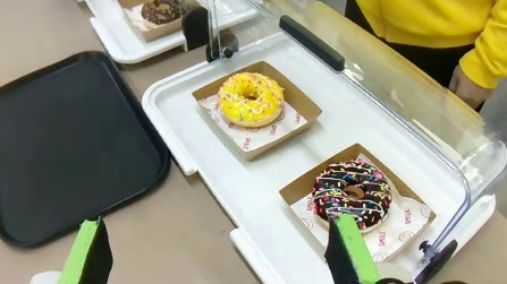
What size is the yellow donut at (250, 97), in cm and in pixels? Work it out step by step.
True size: about 8.8 cm
Opposite edges: (219, 99), (282, 99)
Size in pixels = 282 - 219 = 63 px
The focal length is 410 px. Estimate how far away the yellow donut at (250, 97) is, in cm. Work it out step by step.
Depth = focal length * true size / size in pixels = 410 * 8.8 / 63 = 57.3 cm
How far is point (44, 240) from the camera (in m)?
0.451
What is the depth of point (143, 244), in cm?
45.5
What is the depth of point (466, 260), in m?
0.415
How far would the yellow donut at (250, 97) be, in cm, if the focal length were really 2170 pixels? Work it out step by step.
Depth = focal length * true size / size in pixels = 2170 * 8.8 / 63 = 303.1 cm
